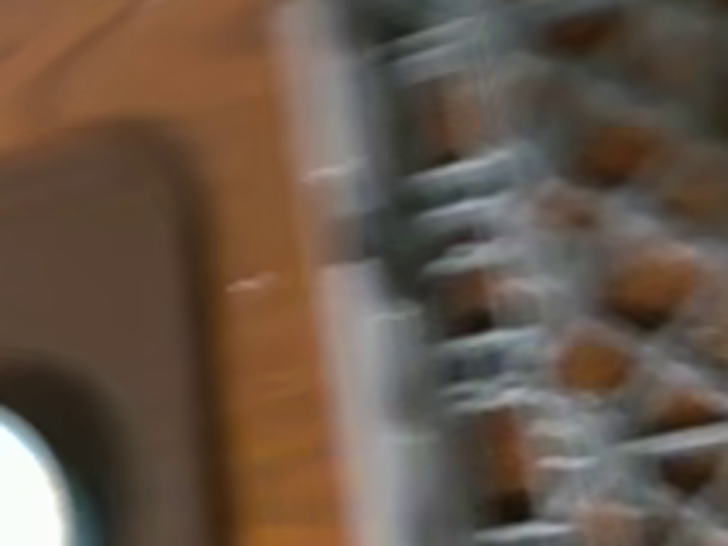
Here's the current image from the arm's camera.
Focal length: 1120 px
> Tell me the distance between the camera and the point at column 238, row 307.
approx. 44 centimeters
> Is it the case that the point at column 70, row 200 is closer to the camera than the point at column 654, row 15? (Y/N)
N
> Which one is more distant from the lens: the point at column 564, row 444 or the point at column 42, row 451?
the point at column 42, row 451
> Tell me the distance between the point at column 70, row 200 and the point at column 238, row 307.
approx. 10 centimeters
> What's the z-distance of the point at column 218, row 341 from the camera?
approx. 44 centimeters
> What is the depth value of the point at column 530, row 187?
approx. 41 centimeters
